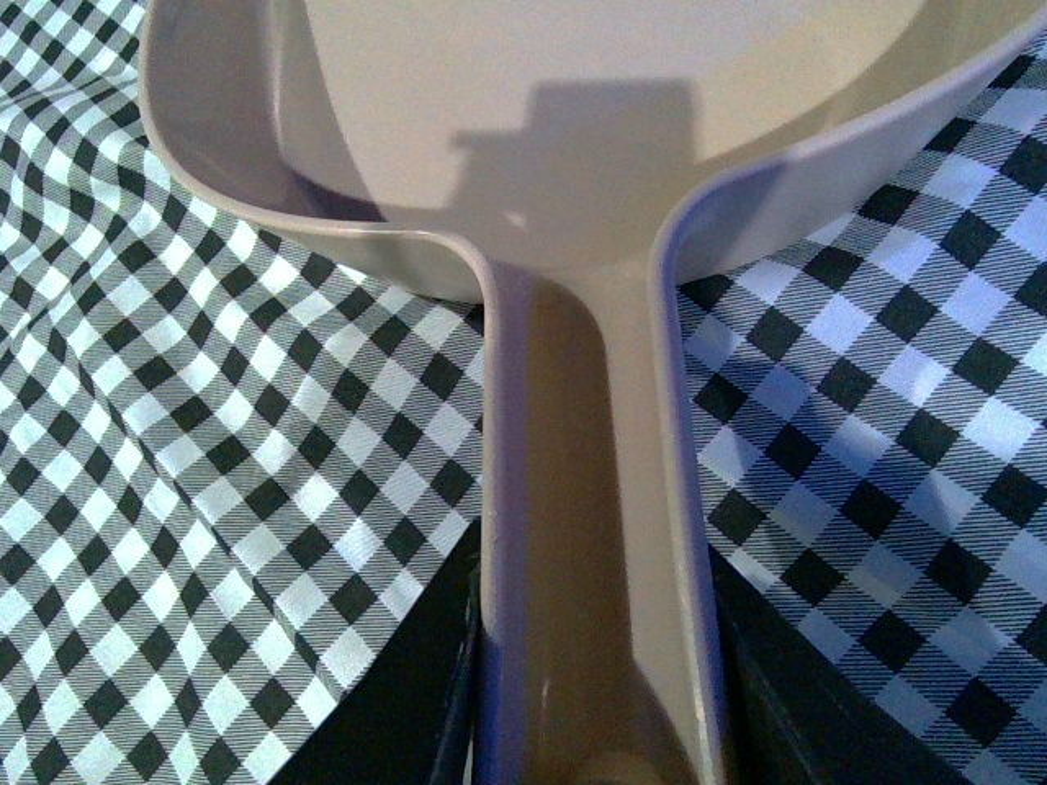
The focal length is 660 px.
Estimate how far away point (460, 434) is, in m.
0.170
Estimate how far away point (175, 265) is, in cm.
21.8
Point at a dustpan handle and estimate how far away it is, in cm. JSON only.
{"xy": [606, 695], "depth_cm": 8.5}
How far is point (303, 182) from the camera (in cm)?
18.4
